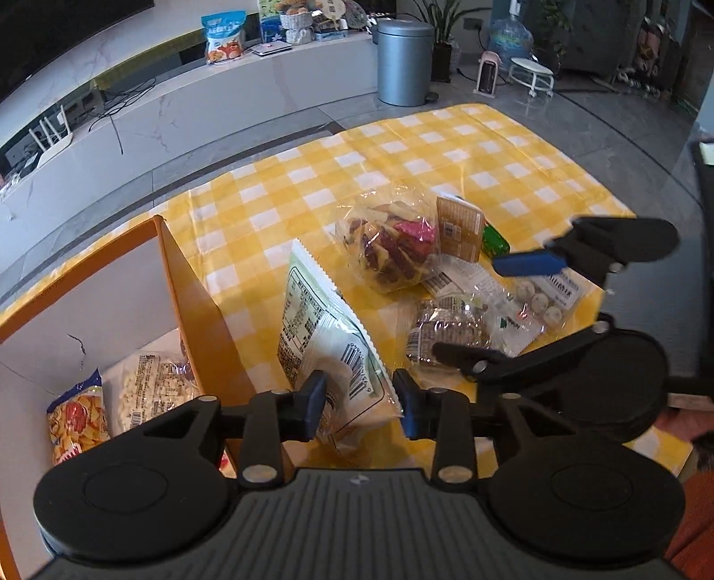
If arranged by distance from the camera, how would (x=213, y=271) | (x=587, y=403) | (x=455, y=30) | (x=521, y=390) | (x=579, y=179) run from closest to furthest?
(x=587, y=403) < (x=521, y=390) < (x=213, y=271) < (x=579, y=179) < (x=455, y=30)

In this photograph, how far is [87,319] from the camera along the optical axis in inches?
7.59

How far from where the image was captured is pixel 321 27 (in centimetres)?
110.8

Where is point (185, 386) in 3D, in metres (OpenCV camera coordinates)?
(-0.121, 0.062, 0.209)

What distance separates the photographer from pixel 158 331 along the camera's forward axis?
24.7 cm

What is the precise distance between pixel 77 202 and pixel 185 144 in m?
0.547

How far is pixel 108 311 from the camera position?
0.201 metres

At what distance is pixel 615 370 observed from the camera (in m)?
0.095

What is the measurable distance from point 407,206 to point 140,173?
134.9cm

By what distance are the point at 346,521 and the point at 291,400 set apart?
0.194ft

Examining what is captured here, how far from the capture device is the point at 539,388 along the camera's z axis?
115 millimetres

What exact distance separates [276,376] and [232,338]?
0.053 metres

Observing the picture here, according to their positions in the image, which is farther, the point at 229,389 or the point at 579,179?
the point at 579,179

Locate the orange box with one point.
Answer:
[196,312]

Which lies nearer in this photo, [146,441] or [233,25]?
[146,441]

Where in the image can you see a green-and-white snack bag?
[321, 330]

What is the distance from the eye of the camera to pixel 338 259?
11.77 inches

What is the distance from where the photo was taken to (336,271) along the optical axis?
292 mm

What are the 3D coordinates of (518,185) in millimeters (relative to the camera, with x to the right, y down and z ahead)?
(197, -139, 357)
